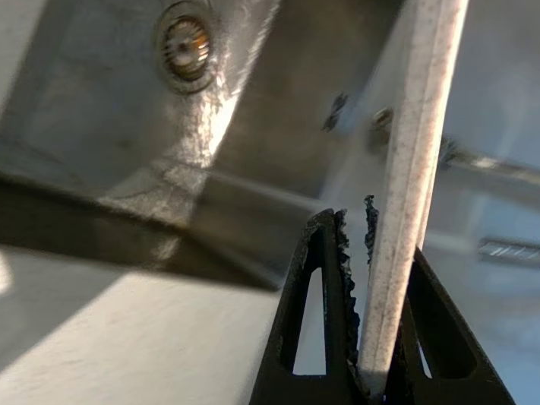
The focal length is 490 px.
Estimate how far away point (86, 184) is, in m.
0.59
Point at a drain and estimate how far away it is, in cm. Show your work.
Pixel: (183, 30)
Opposite edges: (179, 2), (189, 92)
Span in pixels = sqrt((189 - 179)^2 + (92 - 2)^2) = 91 px
Actual span ≈ 11.0 cm
Distance = focal length * actual span / span in pixels = 490 * 11.0 / 91 = 59.2 cm
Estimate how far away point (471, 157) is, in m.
0.62
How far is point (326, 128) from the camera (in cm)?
66.4
